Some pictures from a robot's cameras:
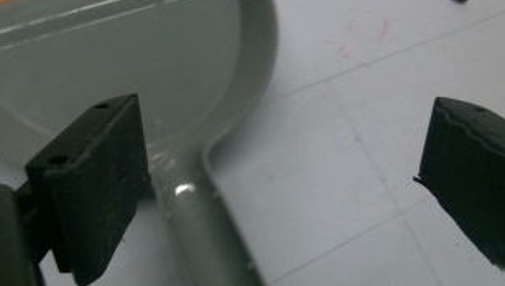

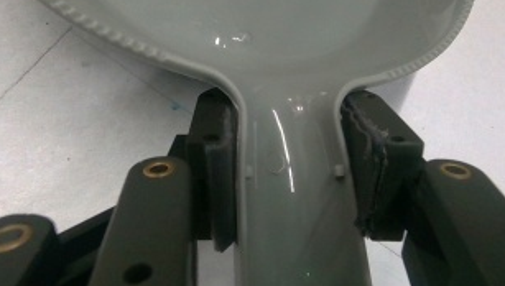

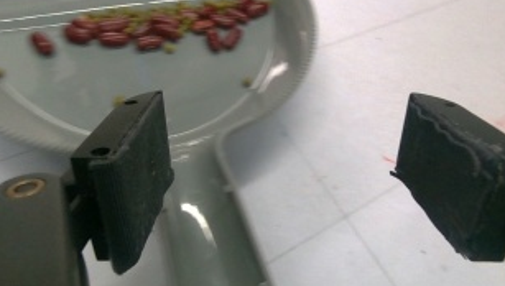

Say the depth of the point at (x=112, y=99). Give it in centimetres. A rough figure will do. 18 cm
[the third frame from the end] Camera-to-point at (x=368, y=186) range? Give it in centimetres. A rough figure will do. 20 cm
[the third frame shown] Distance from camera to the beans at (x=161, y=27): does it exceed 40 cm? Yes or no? No
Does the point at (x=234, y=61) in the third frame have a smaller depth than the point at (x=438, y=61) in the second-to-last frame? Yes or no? No
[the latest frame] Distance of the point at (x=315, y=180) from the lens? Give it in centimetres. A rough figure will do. 17 cm
